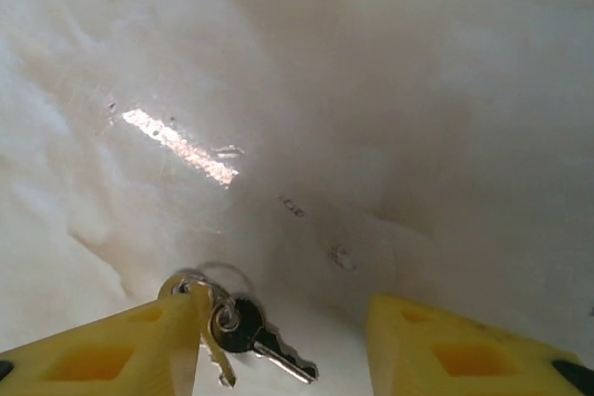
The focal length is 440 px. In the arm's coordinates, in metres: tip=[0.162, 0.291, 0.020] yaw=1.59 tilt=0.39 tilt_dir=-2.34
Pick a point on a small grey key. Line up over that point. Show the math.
Small grey key: pixel (253, 335)
Spot straight below the gripper: (296, 289)
Error right in the picture ~ -0.010 m
Error up in the picture ~ -0.014 m
Picture right, in the arm's axes = (cos(yaw), sin(yaw)) = (cos(1.59), sin(1.59)) = (-0.019, 1.000)
Picture up, in the arm's axes = (-sin(yaw), cos(yaw)) = (-1.000, -0.019)
Move = error right * picture right + error up * picture up = -0.010 * (-0.019, 1.000) + (-0.014) * (-1.000, -0.019) = (0.014, -0.010) m
Target = tip + move = (0.162, 0.291) + (0.014, -0.010) = (0.176, 0.281) m
Length of the move = sqrt(0.014**2 + (-0.010)**2) = 0.017 m
Lined up already (within 0.02 m)? 0.017 < 0.02, so yes
